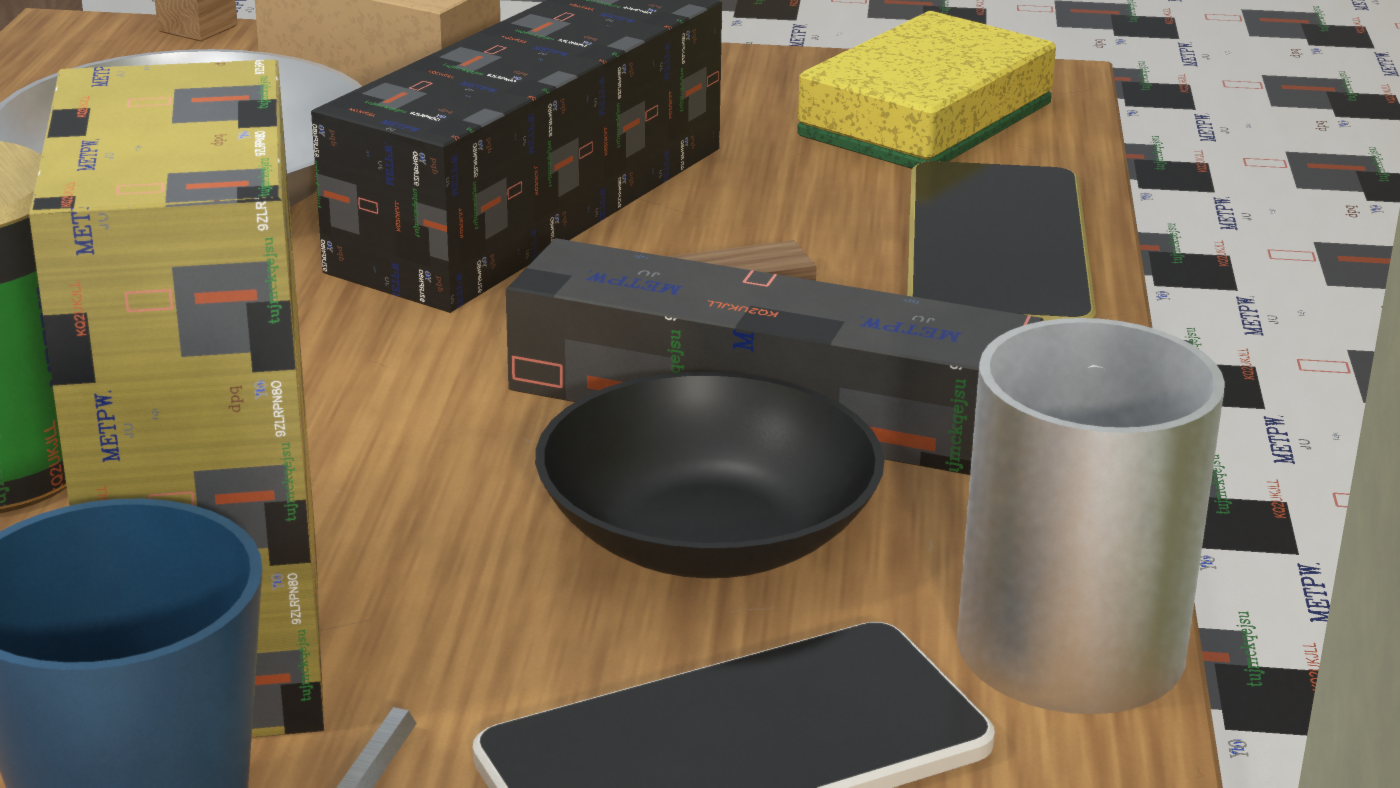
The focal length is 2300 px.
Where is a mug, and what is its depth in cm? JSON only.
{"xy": [1086, 512], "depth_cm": 65.5}
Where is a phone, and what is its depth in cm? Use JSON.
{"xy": [755, 724], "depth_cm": 66.8}
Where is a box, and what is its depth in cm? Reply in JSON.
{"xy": [755, 330], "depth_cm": 81.3}
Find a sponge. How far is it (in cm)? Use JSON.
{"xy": [925, 89], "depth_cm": 105.2}
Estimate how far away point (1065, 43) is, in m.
3.052
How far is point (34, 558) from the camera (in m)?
0.608
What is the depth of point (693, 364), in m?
0.827
